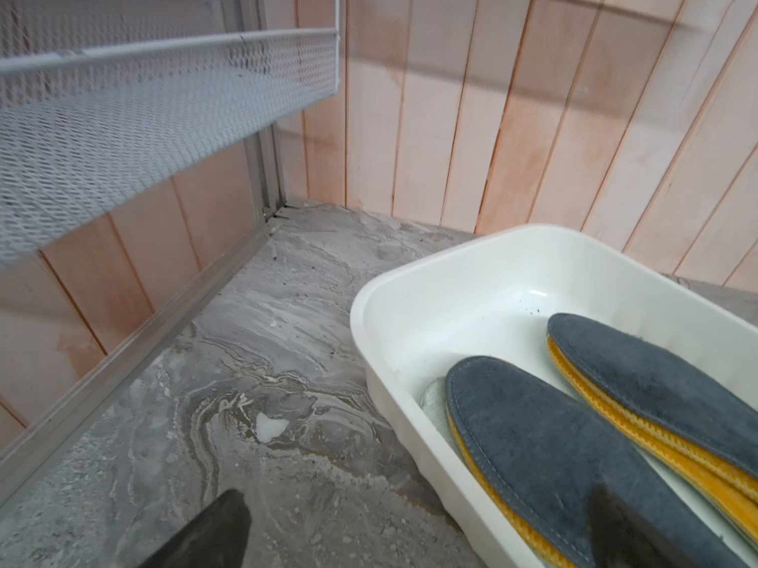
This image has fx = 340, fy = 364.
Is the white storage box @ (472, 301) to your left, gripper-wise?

No

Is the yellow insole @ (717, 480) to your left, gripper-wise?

No

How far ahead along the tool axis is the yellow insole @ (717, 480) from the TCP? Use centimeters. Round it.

7 cm or so.

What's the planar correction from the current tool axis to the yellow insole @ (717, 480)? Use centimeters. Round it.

The gripper should go 18 cm right and 9 cm down.

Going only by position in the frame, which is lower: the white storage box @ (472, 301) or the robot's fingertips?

The robot's fingertips are lower in the frame.

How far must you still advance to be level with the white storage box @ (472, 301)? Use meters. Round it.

It's 0.19 m.

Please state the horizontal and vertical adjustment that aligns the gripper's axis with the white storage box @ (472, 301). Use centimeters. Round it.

You'd move 5 cm right and 3 cm down.

